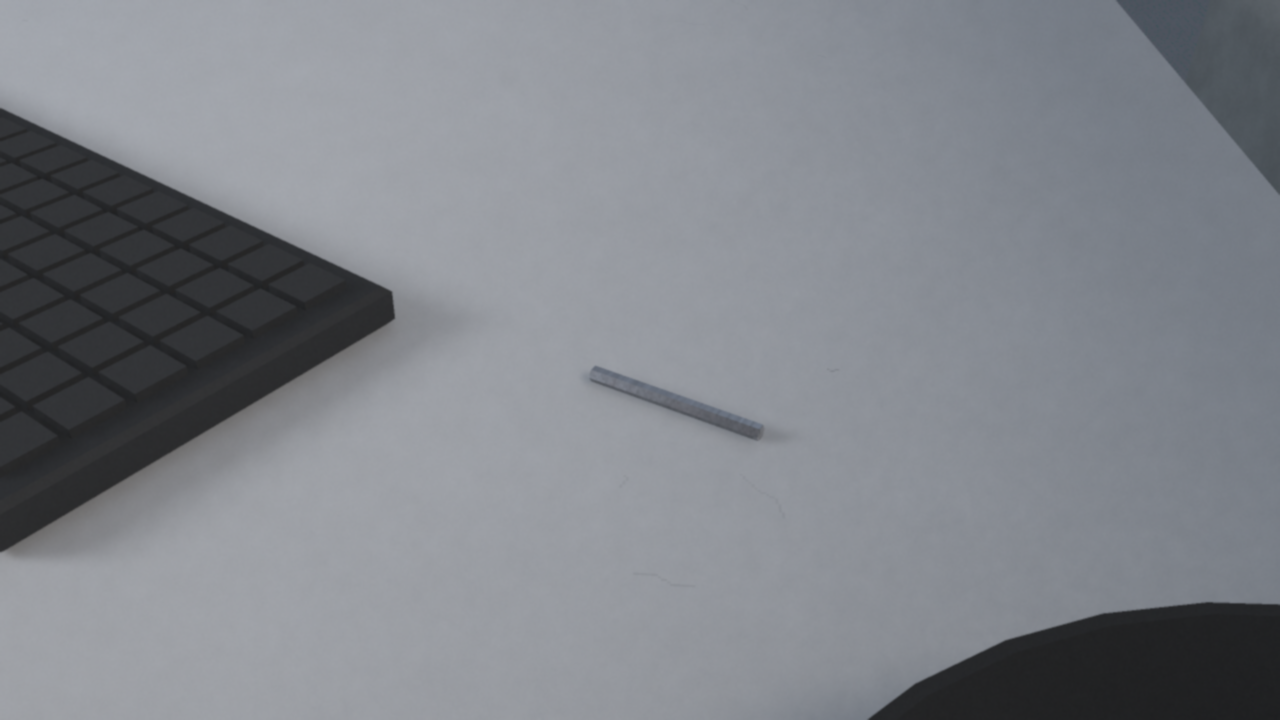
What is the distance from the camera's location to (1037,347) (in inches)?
14.58

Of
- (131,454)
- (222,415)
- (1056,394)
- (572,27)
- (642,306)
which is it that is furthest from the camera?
(572,27)

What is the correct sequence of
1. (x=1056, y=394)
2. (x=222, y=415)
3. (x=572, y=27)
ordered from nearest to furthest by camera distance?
(x=222, y=415)
(x=1056, y=394)
(x=572, y=27)

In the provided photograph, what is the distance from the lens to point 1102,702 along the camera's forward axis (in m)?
0.217

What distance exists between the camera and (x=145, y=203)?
1.297ft

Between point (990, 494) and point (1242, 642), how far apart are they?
9.7 cm

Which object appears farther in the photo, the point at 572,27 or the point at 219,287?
the point at 572,27

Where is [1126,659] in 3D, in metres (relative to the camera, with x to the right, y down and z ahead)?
(0.089, 0.055, 0.218)

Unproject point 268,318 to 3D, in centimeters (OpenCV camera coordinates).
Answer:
(-10.7, -1.2, 34.1)

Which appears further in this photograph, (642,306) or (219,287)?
(642,306)

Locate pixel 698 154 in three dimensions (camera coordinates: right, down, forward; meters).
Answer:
(0.023, -0.082, 0.476)

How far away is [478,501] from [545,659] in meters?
0.055

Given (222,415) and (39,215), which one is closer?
(222,415)

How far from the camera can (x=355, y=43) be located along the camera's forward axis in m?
0.565

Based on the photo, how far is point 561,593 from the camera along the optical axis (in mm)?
280

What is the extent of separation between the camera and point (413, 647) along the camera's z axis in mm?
266

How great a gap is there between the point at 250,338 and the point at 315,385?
0.022 metres

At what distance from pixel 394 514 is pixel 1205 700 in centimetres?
18.7

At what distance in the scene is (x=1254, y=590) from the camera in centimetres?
28.7

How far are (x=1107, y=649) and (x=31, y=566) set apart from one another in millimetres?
240

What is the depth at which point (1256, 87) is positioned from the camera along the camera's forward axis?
869 millimetres

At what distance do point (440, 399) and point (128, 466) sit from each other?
0.275 ft

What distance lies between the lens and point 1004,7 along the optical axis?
633 millimetres
